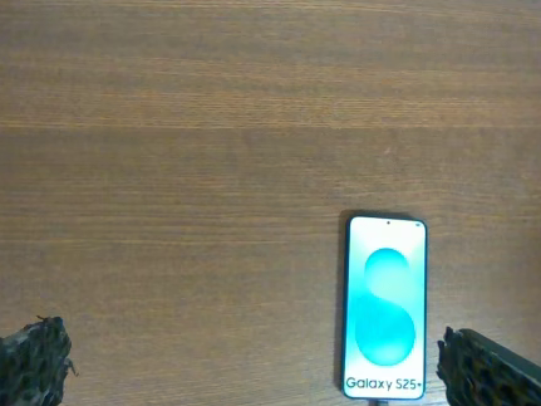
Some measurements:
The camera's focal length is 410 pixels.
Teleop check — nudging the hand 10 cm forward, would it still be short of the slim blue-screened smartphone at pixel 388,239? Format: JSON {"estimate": true}
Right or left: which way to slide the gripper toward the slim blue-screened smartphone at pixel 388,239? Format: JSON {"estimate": "right"}
